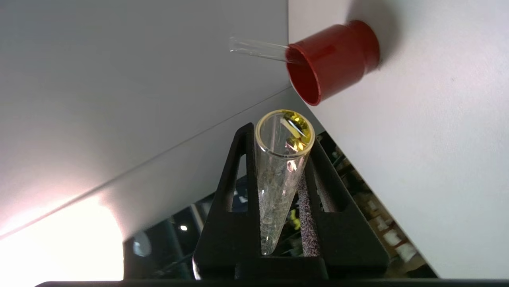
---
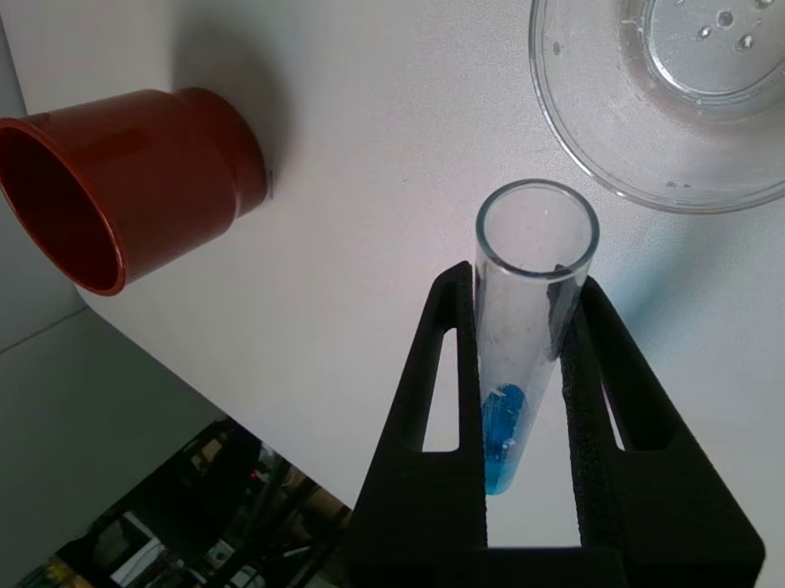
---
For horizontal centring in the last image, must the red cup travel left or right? Right.
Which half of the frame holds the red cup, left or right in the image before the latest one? Right.
